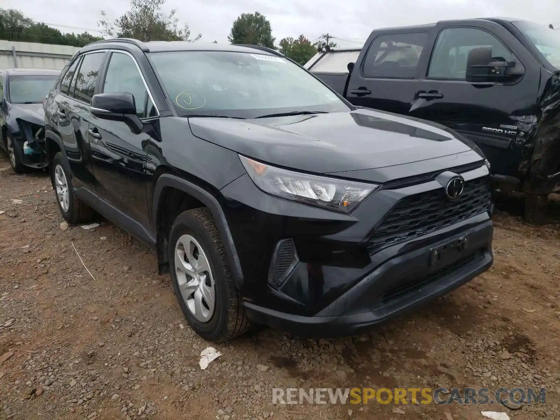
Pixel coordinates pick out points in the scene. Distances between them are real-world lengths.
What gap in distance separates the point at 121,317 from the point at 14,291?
1.03m

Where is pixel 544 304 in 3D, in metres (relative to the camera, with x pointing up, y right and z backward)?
(-0.65, 1.81, -2.96)

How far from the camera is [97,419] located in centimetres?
208

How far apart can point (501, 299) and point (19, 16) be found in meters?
62.4

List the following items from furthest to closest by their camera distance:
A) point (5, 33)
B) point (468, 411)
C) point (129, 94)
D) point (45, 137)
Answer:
1. point (5, 33)
2. point (45, 137)
3. point (129, 94)
4. point (468, 411)

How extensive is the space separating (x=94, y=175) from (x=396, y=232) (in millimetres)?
2625

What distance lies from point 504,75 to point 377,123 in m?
1.96

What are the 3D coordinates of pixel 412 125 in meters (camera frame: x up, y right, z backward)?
(0.54, 0.86, -2.79)

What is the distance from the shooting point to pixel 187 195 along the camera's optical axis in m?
2.51

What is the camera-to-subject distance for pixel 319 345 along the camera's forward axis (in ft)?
8.42

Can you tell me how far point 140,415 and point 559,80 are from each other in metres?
4.09

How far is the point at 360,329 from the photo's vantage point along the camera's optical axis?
1.99 meters

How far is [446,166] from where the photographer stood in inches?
87.8

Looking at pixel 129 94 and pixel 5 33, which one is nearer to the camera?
pixel 129 94

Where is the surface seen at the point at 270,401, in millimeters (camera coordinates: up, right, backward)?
(-963, -48, -2168)

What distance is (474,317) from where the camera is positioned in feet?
9.23

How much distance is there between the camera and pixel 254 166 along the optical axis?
2043 mm

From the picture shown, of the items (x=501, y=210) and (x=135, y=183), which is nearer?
(x=135, y=183)

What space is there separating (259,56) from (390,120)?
1.31 meters

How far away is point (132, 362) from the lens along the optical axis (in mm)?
2473

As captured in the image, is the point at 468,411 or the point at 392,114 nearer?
the point at 468,411

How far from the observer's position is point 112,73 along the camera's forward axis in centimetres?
346

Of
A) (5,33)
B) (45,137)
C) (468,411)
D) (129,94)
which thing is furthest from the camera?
(5,33)
